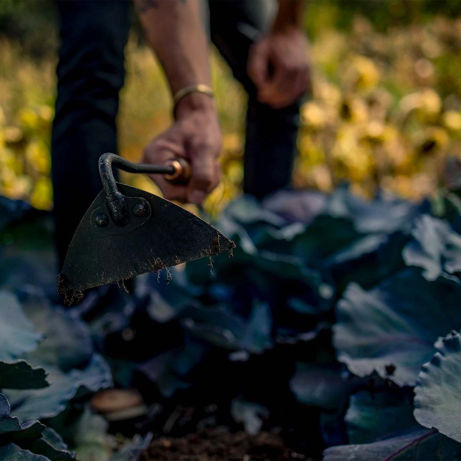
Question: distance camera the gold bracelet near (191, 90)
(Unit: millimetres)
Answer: Looks like 1181 millimetres.

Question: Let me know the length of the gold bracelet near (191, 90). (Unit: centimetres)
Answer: I'd put the gold bracelet near (191, 90) at 6.0 centimetres.

